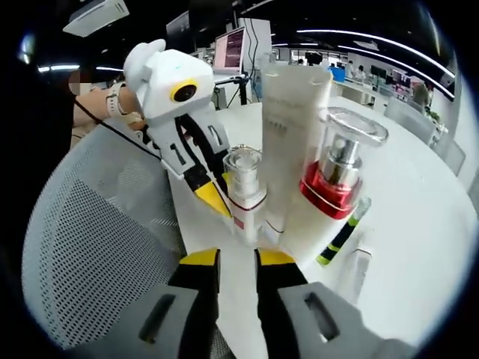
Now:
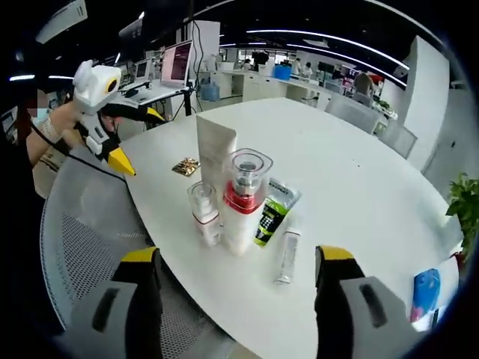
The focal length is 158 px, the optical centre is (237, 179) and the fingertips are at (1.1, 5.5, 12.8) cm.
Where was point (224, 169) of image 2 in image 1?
[307, 138]
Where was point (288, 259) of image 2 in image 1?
[357, 286]
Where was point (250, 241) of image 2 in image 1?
[316, 254]
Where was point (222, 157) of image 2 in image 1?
[305, 119]
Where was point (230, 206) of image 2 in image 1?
[307, 197]
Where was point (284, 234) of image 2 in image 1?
[354, 252]
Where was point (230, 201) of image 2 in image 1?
[310, 190]
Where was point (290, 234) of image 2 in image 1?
[362, 253]
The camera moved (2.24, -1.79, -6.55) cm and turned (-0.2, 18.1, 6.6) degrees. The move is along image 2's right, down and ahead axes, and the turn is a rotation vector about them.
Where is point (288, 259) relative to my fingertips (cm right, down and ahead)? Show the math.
Same point in image 1: (357, 286)
Lens distortion: too large to triangulate
Depth by eye ≈ 19.6 cm
Right of the camera ≈ 7.2 cm
Down from the camera ≈ 11.4 cm
Offset = (right, down, depth) - fingertips = (7.2, 11.4, 19.6) - (1.1, 5.5, 12.8) = (6.1, 5.9, 6.8) cm
Would the fingertips close on that exact spot? no
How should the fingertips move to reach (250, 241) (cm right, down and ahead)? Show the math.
Same point in image 1: (316, 254)
Lens distortion: too large to triangulate
Depth by eye ≈ 20.9 cm
Right of the camera ≈ 1.7 cm
Down from the camera ≈ 8.7 cm
Offset = (right, down, depth) - fingertips = (1.7, 8.7, 20.9) - (1.1, 5.5, 12.8) = (0.6, 3.2, 8.1) cm
Would the fingertips close on that exact spot? no
